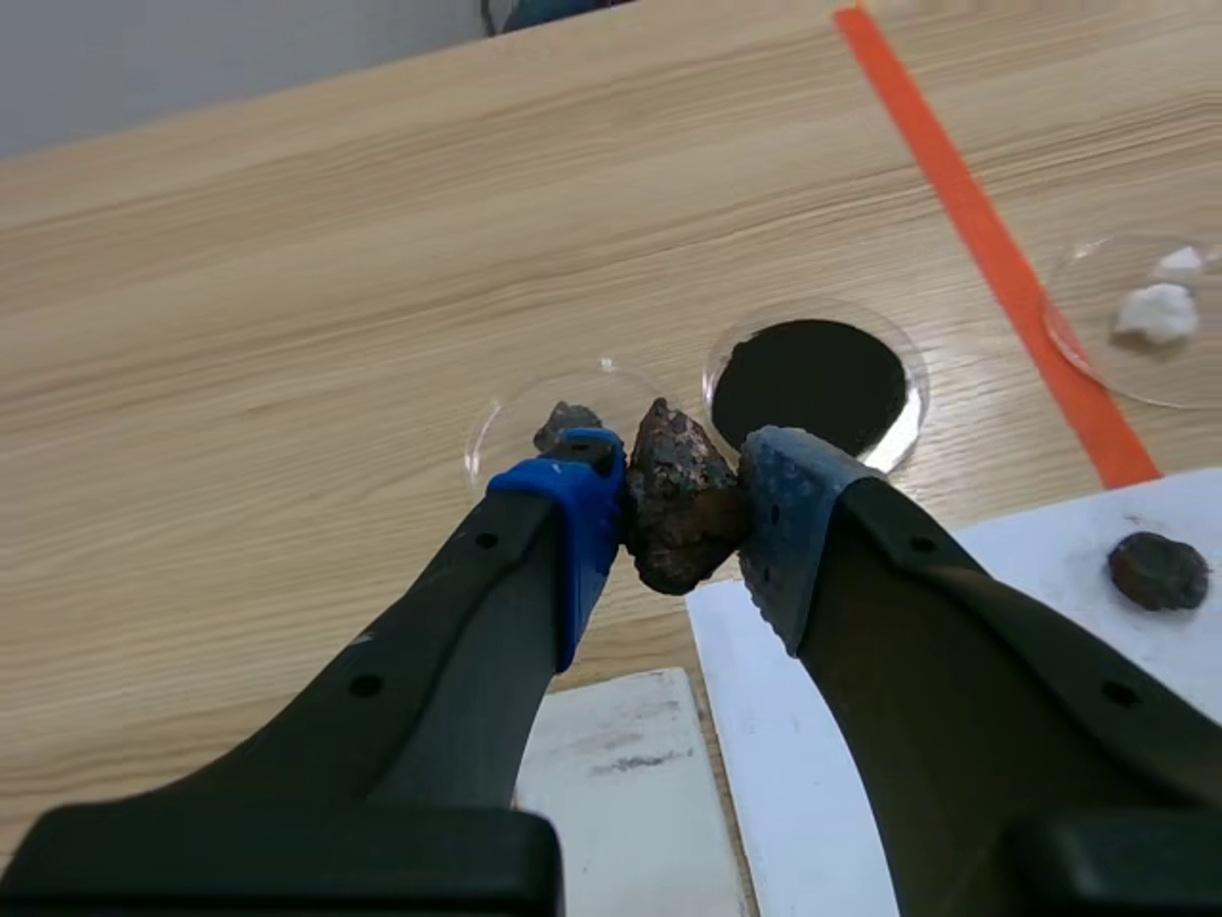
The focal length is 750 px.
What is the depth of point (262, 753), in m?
0.07
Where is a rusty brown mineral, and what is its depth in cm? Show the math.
Pixel: (682, 493)
Edge pixels: (633, 452), (717, 565)
Apparent size = sqrt((717 - 633)**2 + (565 - 452)**2) = 141 px
Actual size ~ 2.7 cm
Distance = focal length * actual size / apparent size = 750 * 2.7 / 141 = 14.4 cm
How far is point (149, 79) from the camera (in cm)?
80.7
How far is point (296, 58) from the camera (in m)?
0.82
